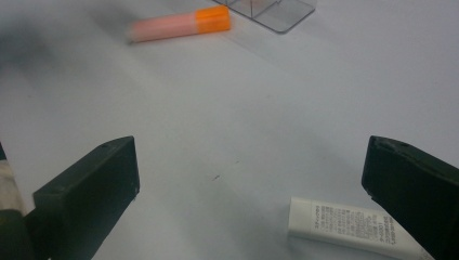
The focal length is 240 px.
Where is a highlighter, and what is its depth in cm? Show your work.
Pixel: (181, 25)
Endpoints: (128, 32), (230, 17)
Apparent size = sqrt((230 - 128)**2 + (32 - 17)**2) = 103 px
Real size ~ 11.3 cm
Depth = focal length * real size / apparent size = 240 * 11.3 / 103 = 26.3 cm
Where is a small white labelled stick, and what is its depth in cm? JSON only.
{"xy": [352, 228], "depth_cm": 12.2}
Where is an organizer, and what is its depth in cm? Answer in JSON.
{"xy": [276, 13], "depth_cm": 25.9}
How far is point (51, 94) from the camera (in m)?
0.241
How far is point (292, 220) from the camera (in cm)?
13.0
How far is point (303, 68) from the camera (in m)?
0.212
